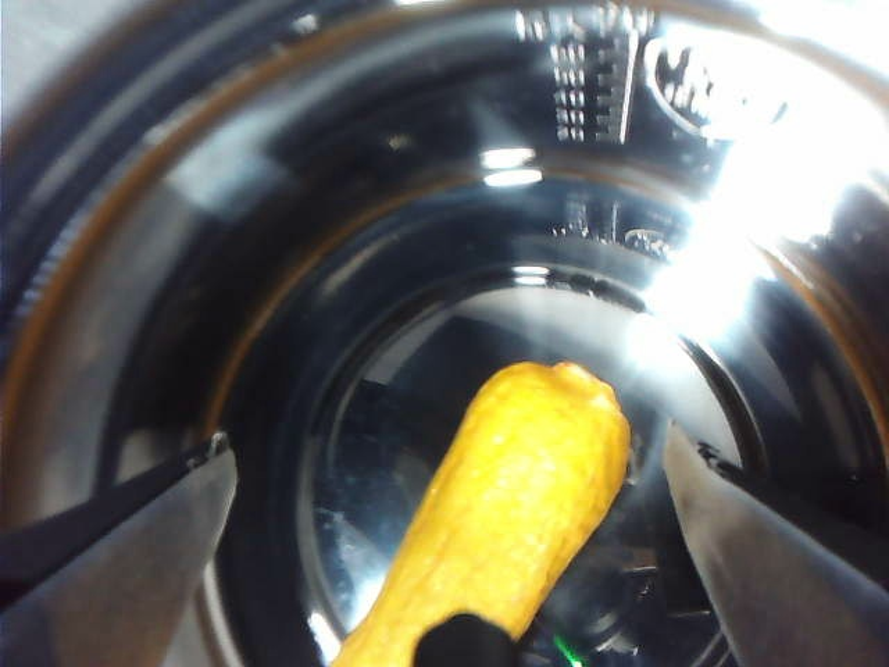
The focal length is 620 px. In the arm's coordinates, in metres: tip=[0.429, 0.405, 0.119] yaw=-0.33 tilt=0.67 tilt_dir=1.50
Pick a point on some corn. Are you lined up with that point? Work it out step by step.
Corn: pixel (509, 509)
Where the gripper would land if it went straight down: (466, 457)
Offset right in the image ≈ 0.011 m
Offset up in the image ≈ -0.012 m
Image right, in the arm's axes = (cos(yaw), sin(yaw)) = (cos(-0.33), sin(-0.33)) = (0.946, -0.324)
Image up, in the arm's axes = (-sin(yaw), cos(yaw)) = (0.324, 0.946)
Move = offset right · image right + offset up · image up = 0.011 · (0.946, -0.324) + (-0.012) · (0.324, 0.946) = (0.007, -0.015) m
Goal = tip + move = (0.429, 0.405) + (0.007, -0.015) = (0.436, 0.390) m
Length of the move = √(0.007² + (-0.015)²) = 0.017 m
Lined up (within 0.02 m)? 0.017 < 0.02, so yes
